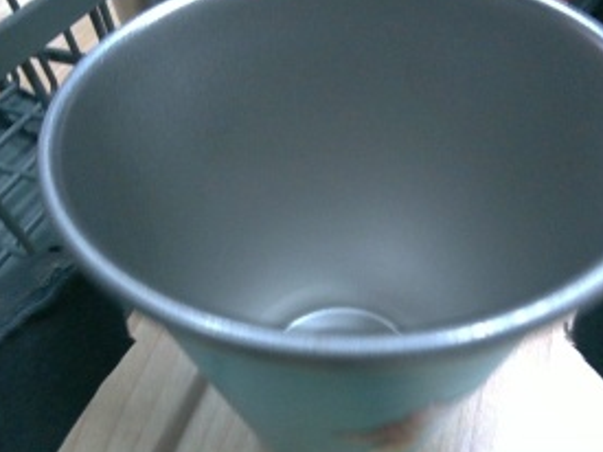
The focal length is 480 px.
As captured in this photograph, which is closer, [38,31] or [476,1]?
[476,1]

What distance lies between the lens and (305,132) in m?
0.12

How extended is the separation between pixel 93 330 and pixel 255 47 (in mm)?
65

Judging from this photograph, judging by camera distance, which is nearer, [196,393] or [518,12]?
[518,12]

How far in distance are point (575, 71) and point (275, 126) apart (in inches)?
2.48

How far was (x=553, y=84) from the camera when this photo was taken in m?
0.09

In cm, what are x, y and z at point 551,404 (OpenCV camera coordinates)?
(7.9, 5.7, 14.9)

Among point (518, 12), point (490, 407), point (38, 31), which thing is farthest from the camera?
point (490, 407)

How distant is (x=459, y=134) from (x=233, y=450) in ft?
0.37

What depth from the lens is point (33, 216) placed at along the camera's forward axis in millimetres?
161

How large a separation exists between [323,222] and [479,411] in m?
0.08

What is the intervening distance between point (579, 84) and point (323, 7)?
5.1 centimetres

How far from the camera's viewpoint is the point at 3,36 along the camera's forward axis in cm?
10.5

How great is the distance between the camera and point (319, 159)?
123 millimetres

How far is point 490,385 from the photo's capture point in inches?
6.06

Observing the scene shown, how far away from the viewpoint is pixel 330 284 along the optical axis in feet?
0.48

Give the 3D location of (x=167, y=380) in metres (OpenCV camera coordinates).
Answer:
(-0.045, 0.053, 0.160)

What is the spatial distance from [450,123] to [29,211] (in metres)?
0.14

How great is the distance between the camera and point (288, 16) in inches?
3.90

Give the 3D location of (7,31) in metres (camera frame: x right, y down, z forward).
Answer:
(-0.066, -0.043, 0.106)

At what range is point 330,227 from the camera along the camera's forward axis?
137mm

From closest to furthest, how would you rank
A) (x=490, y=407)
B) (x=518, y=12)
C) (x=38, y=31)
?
(x=518, y=12) < (x=38, y=31) < (x=490, y=407)
